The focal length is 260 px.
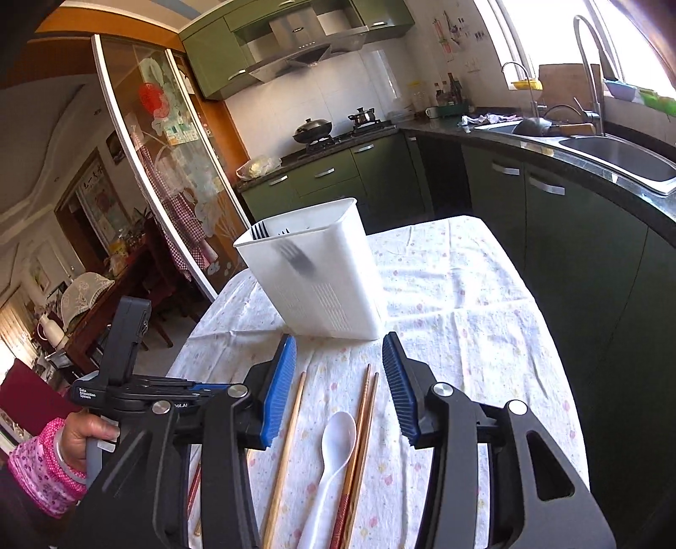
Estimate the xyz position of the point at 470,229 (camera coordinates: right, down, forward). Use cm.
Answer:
(24.1, -8.8, 41.8)

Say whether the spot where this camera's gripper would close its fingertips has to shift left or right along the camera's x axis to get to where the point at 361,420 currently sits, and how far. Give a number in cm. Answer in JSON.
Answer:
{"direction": "right", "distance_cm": 2.4}

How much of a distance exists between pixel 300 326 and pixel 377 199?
5.616 ft

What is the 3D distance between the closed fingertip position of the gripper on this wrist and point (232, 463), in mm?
85

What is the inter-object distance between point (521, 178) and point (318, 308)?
2.136 ft

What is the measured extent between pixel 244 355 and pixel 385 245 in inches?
12.27

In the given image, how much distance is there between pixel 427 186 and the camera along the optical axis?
5.140 feet

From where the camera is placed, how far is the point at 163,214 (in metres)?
0.995

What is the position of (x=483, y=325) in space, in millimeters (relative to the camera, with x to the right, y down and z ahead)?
(166, 53, 257)

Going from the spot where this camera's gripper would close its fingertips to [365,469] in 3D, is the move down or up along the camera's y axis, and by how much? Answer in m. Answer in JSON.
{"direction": "down", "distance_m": 0.131}

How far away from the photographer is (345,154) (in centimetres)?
168.5

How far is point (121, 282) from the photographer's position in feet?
4.909

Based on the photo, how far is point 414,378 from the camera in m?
0.087

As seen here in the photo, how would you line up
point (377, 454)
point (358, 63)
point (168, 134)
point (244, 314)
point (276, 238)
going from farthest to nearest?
point (358, 63), point (168, 134), point (244, 314), point (276, 238), point (377, 454)

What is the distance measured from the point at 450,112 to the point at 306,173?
112.5 cm

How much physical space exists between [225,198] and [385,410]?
1.793 m

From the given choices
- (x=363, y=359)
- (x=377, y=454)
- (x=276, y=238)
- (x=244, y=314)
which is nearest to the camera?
(x=377, y=454)

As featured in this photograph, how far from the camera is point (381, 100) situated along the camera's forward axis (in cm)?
188.9

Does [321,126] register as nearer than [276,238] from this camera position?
No

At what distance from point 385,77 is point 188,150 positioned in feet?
5.696

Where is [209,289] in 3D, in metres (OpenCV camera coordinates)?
(-0.638, 0.055, 1.206)

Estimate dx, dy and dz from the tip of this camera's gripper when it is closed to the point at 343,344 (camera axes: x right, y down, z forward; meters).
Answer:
(0.009, 0.045, 0.189)

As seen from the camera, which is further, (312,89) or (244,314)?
(312,89)

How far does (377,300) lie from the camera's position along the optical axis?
296 millimetres

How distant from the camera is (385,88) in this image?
5.985 ft

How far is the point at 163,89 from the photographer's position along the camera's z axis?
1040 millimetres
